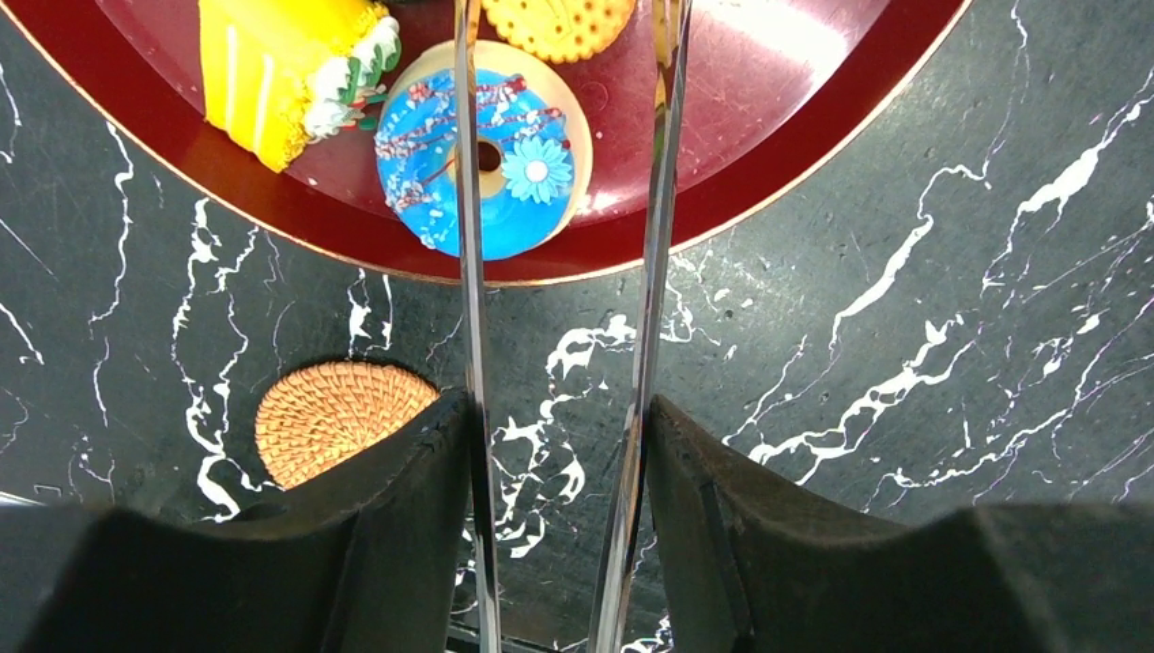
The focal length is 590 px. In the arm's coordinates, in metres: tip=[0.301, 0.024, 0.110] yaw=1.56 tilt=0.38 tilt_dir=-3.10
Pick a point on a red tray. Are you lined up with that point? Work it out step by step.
Red tray: pixel (761, 148)
Going straight down, the gripper lands at: (563, 292)
Error right in the image ≈ 0.066 m
Error up in the image ≈ 0.047 m
Image right, in the arm's axes = (cos(yaw), sin(yaw)) = (cos(1.56), sin(1.56)) = (0.011, 1.000)
Image up, in the arm's axes = (-sin(yaw), cos(yaw)) = (-1.000, 0.011)
Move = error right × image right + error up × image up = 0.066 × (0.011, 1.000) + 0.047 × (-1.000, 0.011) = (-0.046, 0.067) m
New position = tip + move = (0.301, 0.024) + (-0.046, 0.067) = (0.255, 0.091) m
Length of the move = √((-0.046)² + 0.067²) = 0.081 m
Lined up (within 0.02 m)? 0.081 ≥ 0.02, so no
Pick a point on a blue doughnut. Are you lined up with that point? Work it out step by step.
Blue doughnut: pixel (538, 191)
Going straight down, the gripper lands at: (563, 292)
Error right in the image ≈ -0.007 m
Error up in the image ≈ 0.040 m
Image right, in the arm's axes = (cos(yaw), sin(yaw)) = (cos(1.56), sin(1.56)) = (0.011, 1.000)
Image up, in the arm's axes = (-sin(yaw), cos(yaw)) = (-1.000, 0.011)
Move = error right × image right + error up × image up = -0.007 × (0.011, 1.000) + 0.040 × (-1.000, 0.011) = (-0.040, -0.007) m
New position = tip + move = (0.301, 0.024) + (-0.040, -0.007) = (0.261, 0.017) m
Length of the move = √((-0.040)² + (-0.007)²) = 0.041 m
Lined up (within 0.02 m)? 0.041 ≥ 0.02, so no
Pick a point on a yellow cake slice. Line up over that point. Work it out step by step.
Yellow cake slice: pixel (279, 70)
Going straight down, the gripper lands at: (563, 292)
Error right in the image ≈ -0.076 m
Error up in the image ≈ 0.074 m
Image right, in the arm's axes = (cos(yaw), sin(yaw)) = (cos(1.56), sin(1.56)) = (0.011, 1.000)
Image up, in the arm's axes = (-sin(yaw), cos(yaw)) = (-1.000, 0.011)
Move = error right × image right + error up × image up = -0.076 × (0.011, 1.000) + 0.074 × (-1.000, 0.011) = (-0.075, -0.075) m
New position = tip + move = (0.301, 0.024) + (-0.075, -0.075) = (0.226, -0.051) m
Length of the move = √((-0.075)² + (-0.075)²) = 0.106 m
Lined up to begin with (within 0.02 m)? 0.106 ≥ 0.02, so no
